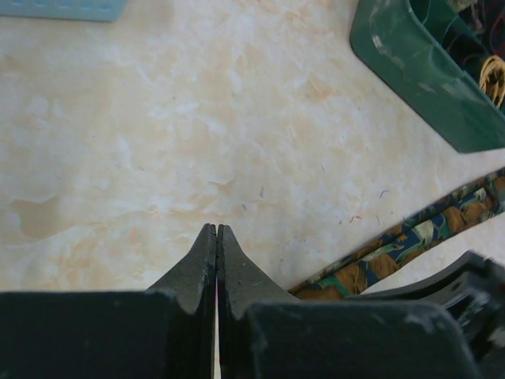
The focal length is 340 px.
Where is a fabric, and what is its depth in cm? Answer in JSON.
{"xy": [470, 205], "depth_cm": 49.9}
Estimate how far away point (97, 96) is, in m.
0.264
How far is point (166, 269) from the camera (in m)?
0.268
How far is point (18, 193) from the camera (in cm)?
22.7
